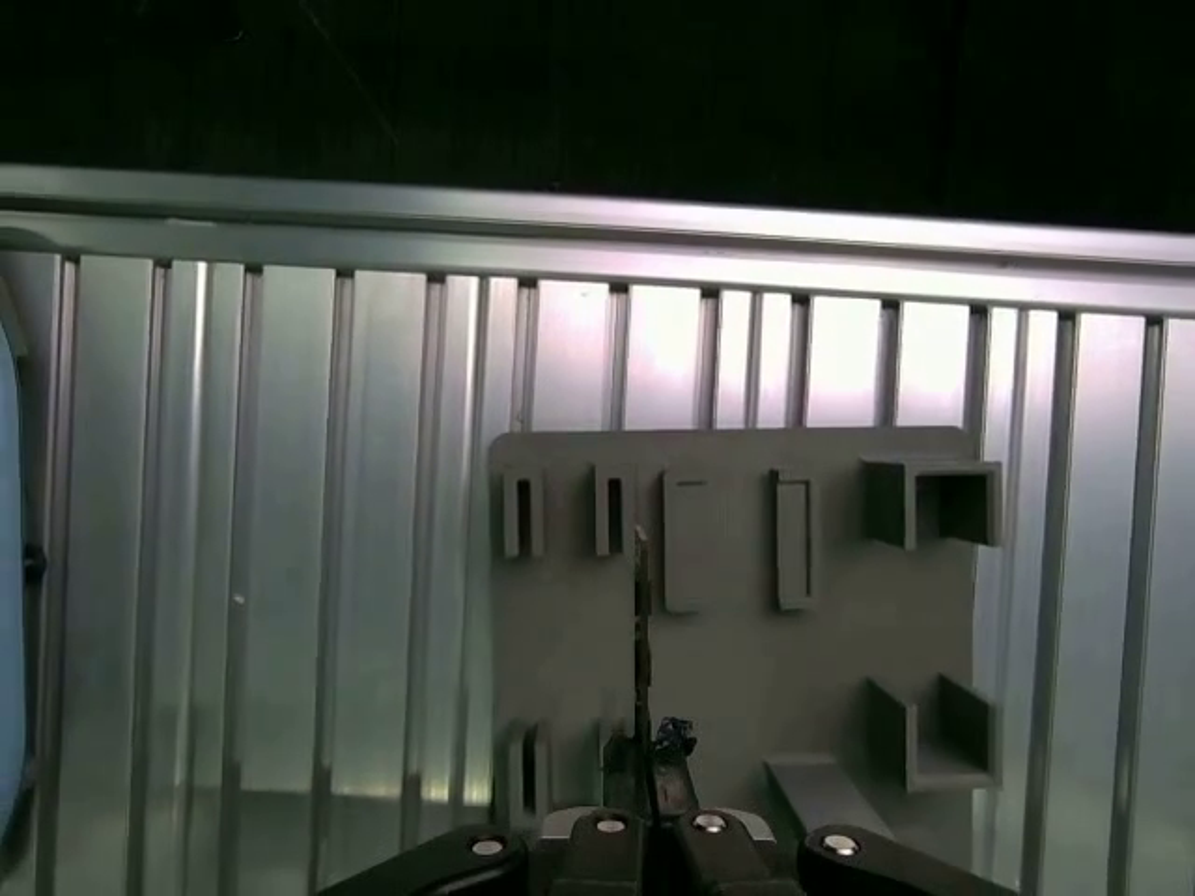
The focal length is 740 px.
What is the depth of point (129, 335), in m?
0.314
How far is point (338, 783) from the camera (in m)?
0.321
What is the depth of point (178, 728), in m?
0.319
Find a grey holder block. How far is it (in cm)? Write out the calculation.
Pixel: (936, 742)
Edges: (867, 734), (998, 734)
Apparent span = 998 − 867 = 131 px
True span ≈ 5.0 cm
Distance = focal length × true span ÷ apparent span = 740 × 5.0 ÷ 131 = 28.2 cm
